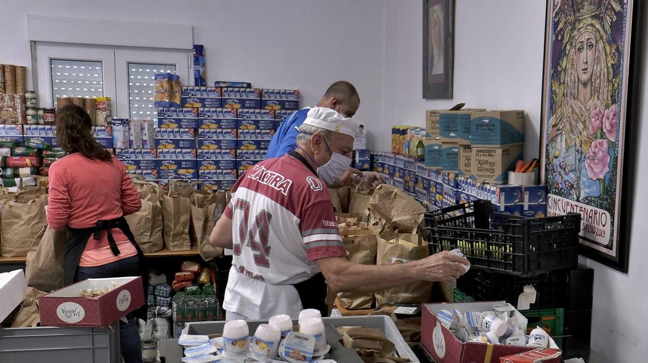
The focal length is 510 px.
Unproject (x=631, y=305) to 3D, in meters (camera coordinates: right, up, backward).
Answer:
(1.28, -0.51, -2.12)

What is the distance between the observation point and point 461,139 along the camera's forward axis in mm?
3057

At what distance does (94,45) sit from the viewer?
5.66 m

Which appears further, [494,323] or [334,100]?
[334,100]

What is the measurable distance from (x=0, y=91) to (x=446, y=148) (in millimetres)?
4716

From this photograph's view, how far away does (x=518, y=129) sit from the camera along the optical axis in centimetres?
288

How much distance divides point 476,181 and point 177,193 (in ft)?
8.68

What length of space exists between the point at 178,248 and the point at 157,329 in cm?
73

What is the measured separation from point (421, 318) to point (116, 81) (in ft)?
16.2

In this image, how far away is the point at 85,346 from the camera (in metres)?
2.47

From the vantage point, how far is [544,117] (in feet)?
8.84

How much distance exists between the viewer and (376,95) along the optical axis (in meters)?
6.28

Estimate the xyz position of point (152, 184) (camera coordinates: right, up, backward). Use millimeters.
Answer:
(-1601, -31, -4762)

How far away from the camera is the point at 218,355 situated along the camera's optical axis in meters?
1.36

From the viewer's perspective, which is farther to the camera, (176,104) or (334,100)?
(176,104)

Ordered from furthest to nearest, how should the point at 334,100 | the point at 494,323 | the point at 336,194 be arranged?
1. the point at 336,194
2. the point at 334,100
3. the point at 494,323

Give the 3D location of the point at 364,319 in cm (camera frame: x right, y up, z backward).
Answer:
(14, -47, -175)

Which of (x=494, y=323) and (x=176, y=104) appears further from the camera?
(x=176, y=104)

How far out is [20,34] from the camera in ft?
17.9

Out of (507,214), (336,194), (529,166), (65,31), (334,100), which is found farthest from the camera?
(65,31)

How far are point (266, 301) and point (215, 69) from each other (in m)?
4.40

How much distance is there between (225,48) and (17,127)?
7.70 feet

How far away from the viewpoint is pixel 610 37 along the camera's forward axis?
2170 millimetres
